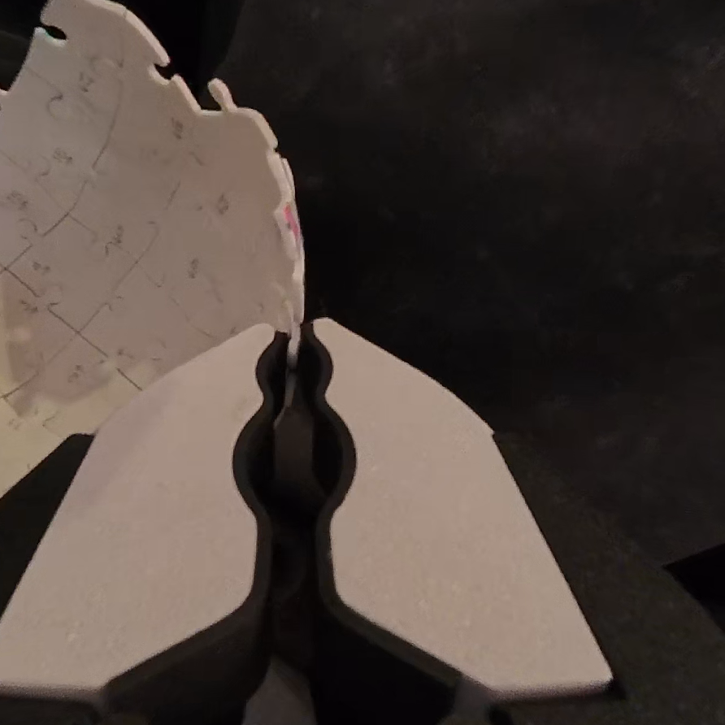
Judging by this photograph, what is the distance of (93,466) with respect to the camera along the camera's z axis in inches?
3.35

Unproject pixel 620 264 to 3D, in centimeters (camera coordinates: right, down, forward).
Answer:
(8.1, -3.1, 22.1)

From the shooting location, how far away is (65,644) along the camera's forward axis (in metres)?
0.06

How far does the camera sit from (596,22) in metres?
0.21

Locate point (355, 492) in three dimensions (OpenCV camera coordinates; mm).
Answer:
(-2, 17, 85)

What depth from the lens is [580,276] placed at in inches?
8.91

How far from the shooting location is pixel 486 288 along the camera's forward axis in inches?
9.47

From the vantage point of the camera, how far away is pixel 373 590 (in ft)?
0.24

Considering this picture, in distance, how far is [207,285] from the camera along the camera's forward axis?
168 millimetres

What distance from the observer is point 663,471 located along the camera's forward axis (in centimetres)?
22.5

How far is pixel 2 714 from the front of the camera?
57 mm
